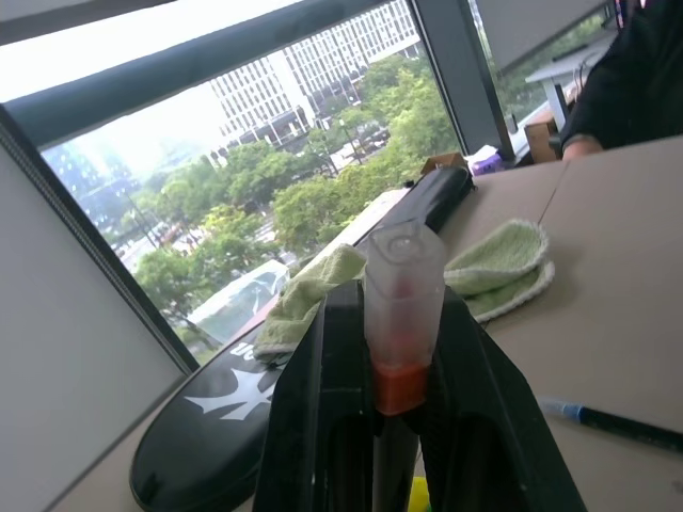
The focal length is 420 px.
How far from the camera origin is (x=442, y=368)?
63 mm

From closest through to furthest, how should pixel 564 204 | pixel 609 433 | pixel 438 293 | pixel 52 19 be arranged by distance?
1. pixel 438 293
2. pixel 609 433
3. pixel 564 204
4. pixel 52 19

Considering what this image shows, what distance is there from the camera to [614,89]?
0.835 meters

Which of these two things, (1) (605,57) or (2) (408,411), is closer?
(2) (408,411)

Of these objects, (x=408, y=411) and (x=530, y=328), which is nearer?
(x=408, y=411)

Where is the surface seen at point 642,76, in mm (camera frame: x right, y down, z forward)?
(596, -362, 824)

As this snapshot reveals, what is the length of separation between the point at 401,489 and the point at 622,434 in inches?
9.56

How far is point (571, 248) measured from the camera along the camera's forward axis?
0.419m

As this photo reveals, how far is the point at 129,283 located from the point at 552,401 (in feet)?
3.275

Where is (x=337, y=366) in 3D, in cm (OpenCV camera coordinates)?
(-0.1, 1.6, 6.2)

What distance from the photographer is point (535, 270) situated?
0.407m

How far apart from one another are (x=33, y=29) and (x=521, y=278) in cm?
103.0

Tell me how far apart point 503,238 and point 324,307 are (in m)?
0.434

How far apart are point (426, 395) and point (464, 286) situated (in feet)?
1.229

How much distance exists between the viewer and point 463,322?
7.0cm

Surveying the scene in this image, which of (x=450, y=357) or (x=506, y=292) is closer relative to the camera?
(x=450, y=357)

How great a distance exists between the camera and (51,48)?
2.919ft

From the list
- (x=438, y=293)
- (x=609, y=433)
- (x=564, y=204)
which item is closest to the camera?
(x=438, y=293)

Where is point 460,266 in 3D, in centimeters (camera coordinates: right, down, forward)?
(13.0, 0.8, 46.3)

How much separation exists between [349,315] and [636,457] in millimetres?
260

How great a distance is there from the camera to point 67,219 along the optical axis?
95.4cm

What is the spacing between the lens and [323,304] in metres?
0.075

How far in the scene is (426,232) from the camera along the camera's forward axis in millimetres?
64
